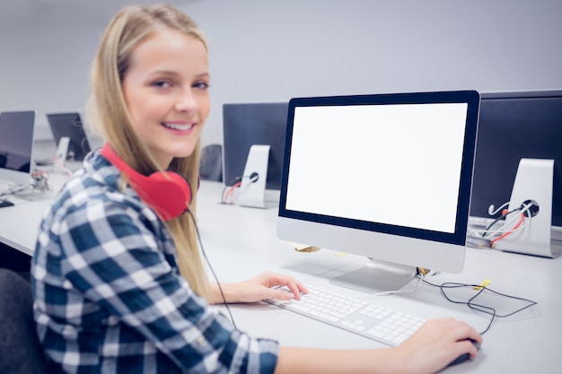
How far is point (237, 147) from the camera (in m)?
1.885
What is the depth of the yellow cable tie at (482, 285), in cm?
103.7
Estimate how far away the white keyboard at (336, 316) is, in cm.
86.6
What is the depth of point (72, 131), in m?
2.896
